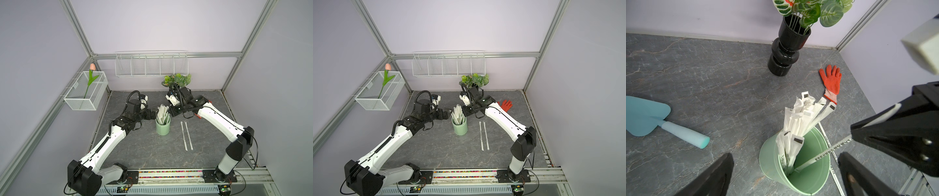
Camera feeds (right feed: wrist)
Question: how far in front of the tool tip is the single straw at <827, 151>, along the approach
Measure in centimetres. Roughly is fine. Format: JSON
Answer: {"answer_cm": 5}

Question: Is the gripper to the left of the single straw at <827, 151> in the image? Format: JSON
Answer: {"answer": true}

